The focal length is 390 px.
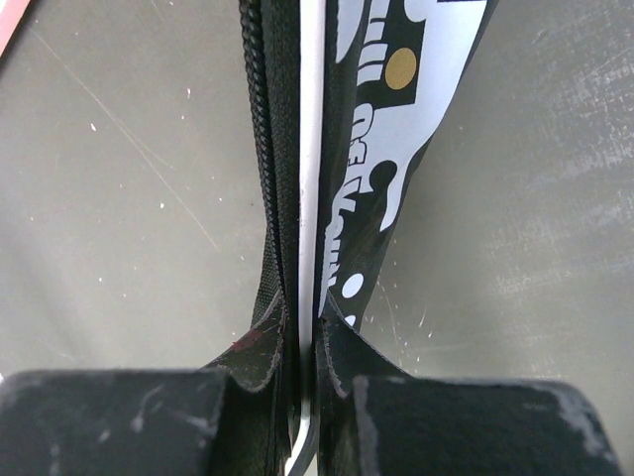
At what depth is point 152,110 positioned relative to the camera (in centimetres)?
29.0

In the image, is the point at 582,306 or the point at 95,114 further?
the point at 95,114

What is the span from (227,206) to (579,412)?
0.276 meters

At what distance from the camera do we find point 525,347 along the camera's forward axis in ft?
0.751

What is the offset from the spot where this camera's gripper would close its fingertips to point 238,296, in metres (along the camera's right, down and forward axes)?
(-0.061, 0.025, 0.171)

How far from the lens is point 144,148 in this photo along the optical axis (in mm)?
307

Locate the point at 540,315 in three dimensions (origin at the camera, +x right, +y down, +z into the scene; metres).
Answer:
(0.127, 0.042, 0.218)

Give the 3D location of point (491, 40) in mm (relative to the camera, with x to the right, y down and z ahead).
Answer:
(83, -95, 182)

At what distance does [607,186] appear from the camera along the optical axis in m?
0.183

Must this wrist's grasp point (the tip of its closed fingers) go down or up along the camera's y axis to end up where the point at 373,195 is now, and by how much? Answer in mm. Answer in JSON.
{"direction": "up", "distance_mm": 39}

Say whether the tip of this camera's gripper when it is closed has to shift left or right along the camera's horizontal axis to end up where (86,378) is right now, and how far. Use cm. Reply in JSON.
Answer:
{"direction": "left", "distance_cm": 1.7}

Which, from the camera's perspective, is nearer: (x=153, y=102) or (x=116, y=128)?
(x=153, y=102)

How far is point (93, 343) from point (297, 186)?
1.546 ft

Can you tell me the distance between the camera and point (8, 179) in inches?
16.20

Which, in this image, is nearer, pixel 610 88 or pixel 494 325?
pixel 610 88

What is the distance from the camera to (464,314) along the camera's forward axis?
0.782ft

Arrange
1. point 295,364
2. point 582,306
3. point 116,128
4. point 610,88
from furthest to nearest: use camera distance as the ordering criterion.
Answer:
point 116,128 → point 582,306 → point 610,88 → point 295,364

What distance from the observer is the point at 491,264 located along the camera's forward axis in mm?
220

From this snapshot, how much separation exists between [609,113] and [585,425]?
19.2 centimetres

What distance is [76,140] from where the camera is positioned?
1.116 ft

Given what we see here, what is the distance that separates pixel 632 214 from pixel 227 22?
246 mm

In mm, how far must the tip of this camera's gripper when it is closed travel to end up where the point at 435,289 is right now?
120

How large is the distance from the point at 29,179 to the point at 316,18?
0.439m

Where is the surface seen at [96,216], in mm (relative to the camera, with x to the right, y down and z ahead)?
(-210, -23, 367)

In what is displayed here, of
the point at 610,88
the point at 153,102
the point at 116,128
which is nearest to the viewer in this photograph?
the point at 610,88

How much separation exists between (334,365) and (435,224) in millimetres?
166

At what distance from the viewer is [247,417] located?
0.037m
